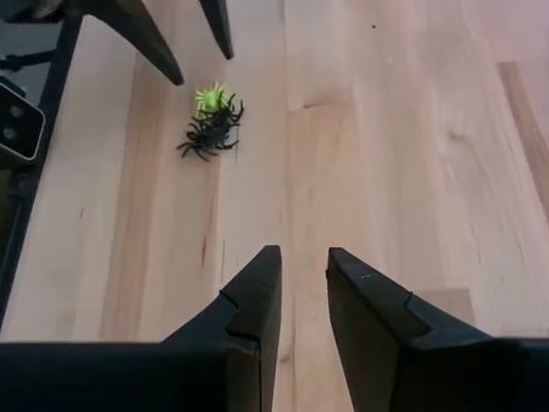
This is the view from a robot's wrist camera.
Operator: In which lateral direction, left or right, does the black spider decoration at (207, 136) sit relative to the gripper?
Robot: Left.
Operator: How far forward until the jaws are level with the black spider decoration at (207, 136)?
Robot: 15.5 cm.
